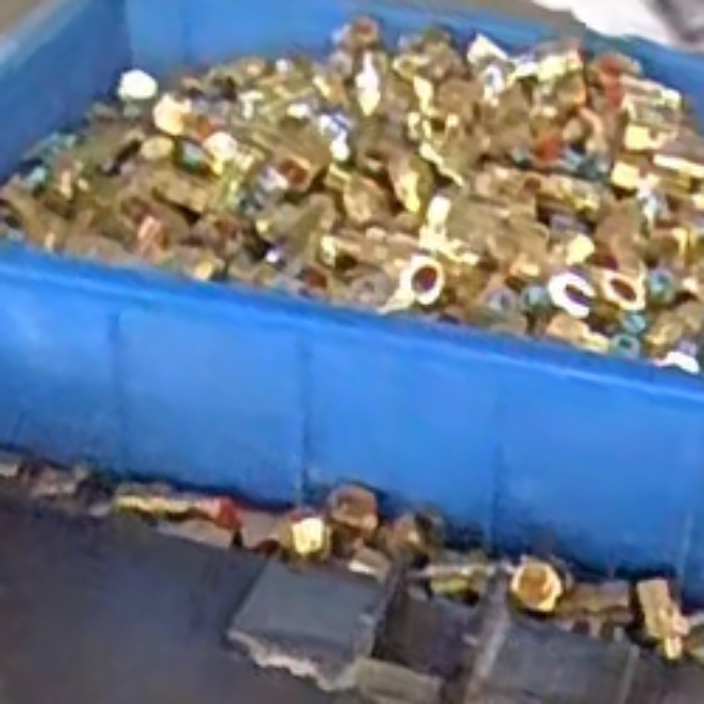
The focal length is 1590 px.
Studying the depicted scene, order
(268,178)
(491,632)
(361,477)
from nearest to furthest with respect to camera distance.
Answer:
(491,632) < (361,477) < (268,178)

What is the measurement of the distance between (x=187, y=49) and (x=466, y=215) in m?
0.167

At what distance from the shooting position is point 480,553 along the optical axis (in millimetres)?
452

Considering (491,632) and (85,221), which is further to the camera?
(85,221)

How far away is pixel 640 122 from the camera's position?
52.6cm

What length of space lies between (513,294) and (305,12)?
20.5cm

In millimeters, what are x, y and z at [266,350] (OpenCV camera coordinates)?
(-23, -1, 434)

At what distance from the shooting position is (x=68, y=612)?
431 mm

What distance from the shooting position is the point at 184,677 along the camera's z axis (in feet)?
1.351

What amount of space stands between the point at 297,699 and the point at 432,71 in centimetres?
24.1

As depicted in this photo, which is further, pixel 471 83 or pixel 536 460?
pixel 471 83

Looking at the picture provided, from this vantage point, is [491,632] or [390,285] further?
[390,285]

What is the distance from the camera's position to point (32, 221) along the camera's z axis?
1.733 feet

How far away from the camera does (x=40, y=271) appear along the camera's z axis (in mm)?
438

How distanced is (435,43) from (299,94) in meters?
0.052

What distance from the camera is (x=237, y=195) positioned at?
52.1 centimetres

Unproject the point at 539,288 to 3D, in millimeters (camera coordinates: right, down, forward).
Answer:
(52, -18, 442)

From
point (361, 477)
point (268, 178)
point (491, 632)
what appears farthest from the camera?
point (268, 178)

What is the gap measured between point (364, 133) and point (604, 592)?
0.615 feet

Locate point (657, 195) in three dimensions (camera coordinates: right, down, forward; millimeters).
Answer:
(96, -49, 493)

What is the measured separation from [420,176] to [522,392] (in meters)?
0.123

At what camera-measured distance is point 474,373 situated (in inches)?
16.42

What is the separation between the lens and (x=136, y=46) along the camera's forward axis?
2.006ft
